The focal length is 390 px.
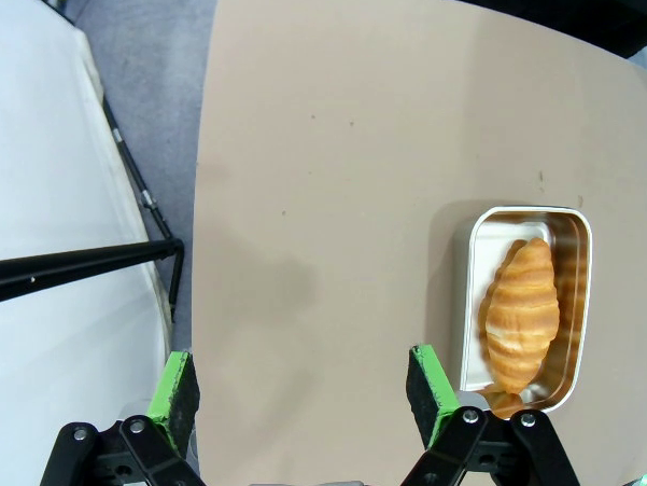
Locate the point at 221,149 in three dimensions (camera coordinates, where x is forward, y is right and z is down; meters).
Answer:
(0.316, -0.086, -0.079)

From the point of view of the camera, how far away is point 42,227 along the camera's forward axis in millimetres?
678

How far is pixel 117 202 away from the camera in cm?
104.6

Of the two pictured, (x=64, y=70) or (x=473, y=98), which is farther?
(x=64, y=70)

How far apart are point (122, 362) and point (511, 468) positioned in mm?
939

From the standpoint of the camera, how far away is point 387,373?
34.1 centimetres

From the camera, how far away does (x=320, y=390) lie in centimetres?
33.8

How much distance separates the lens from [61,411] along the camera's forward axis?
1.906 feet

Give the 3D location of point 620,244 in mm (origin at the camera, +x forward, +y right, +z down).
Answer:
(349, 333, -1)

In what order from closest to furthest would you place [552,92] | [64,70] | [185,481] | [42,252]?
[185,481]
[552,92]
[42,252]
[64,70]

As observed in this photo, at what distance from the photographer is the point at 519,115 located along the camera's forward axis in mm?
331

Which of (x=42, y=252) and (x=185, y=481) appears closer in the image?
(x=185, y=481)

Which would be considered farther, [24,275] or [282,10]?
[24,275]

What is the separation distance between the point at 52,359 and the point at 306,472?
56.1 centimetres

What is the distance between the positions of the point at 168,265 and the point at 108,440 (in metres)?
1.09

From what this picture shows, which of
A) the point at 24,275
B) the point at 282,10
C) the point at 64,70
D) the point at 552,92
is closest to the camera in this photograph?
the point at 282,10

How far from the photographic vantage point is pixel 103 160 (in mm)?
1050

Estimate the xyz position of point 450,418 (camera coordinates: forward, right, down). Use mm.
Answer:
(92, 33, 46)

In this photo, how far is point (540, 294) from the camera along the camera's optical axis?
0.30 metres

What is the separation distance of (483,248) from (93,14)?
1471mm

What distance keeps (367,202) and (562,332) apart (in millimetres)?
226

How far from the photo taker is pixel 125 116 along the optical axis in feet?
3.63

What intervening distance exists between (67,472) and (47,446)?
698 mm
